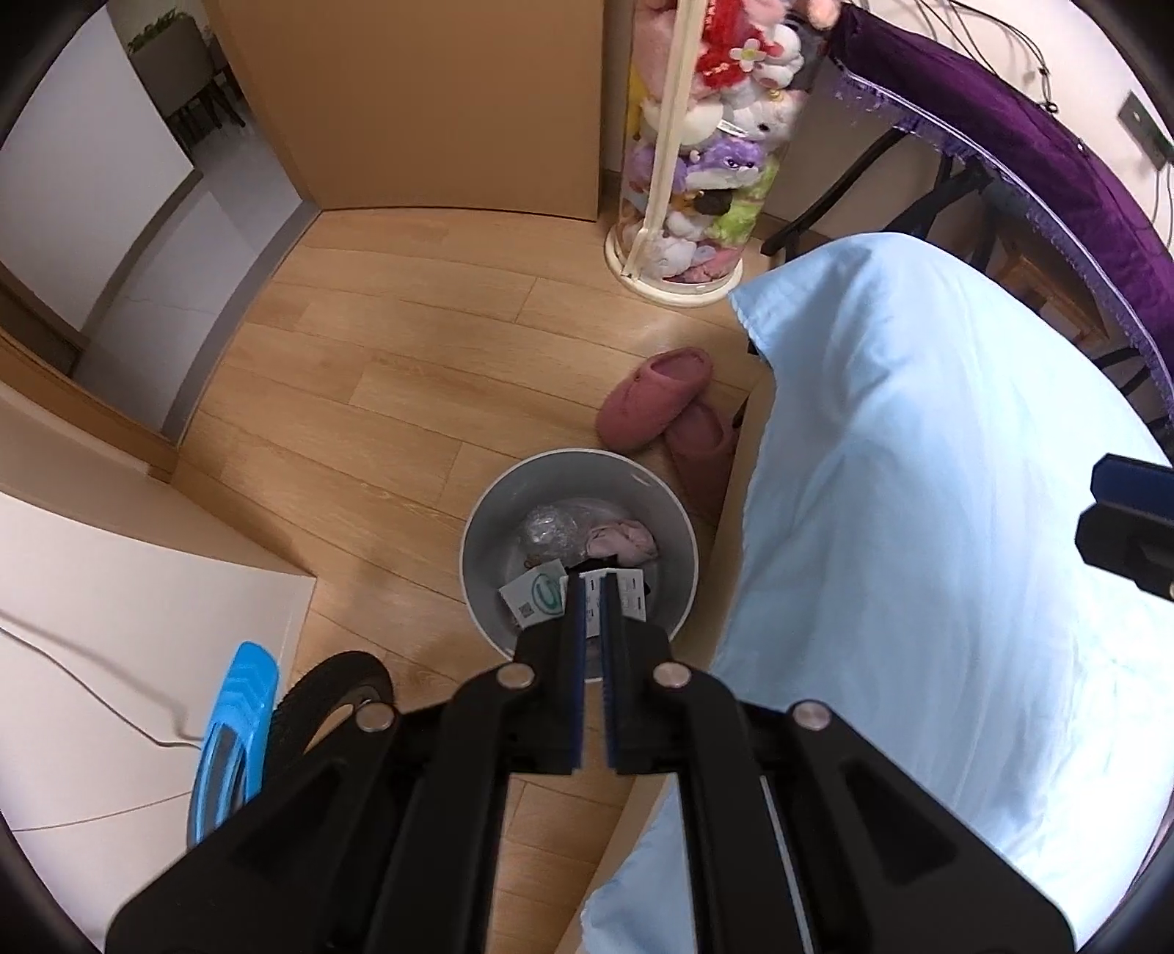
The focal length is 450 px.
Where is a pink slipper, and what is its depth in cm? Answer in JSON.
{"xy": [646, 402], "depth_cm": 68.4}
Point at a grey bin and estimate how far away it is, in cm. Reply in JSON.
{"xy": [556, 475], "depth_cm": 50.2}
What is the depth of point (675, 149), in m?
0.503
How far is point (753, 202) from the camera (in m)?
0.606
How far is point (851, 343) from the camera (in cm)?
27.6
